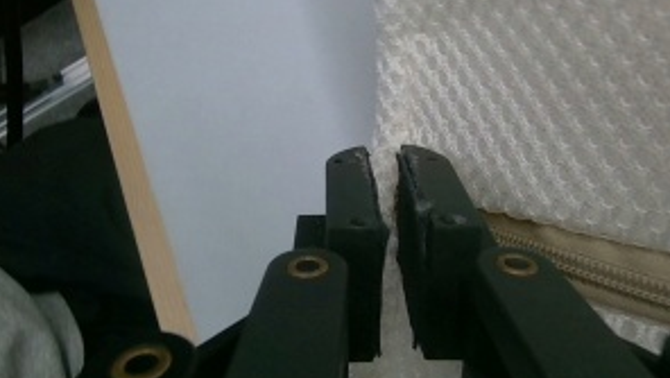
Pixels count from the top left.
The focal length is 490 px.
farther item, the spot at (537, 268) vs the cloth at (600, 73): the cloth at (600, 73)
the spot at (440, 315) camera distance: 81 mm
estimated depth of the zipper at (668, 286): 102 mm
depth reading for the spot at (422, 177): 92 mm
depth of the spot at (322, 293): 67 mm
the spot at (580, 130) depth estimate: 111 mm
depth of the spot at (157, 342): 61 mm
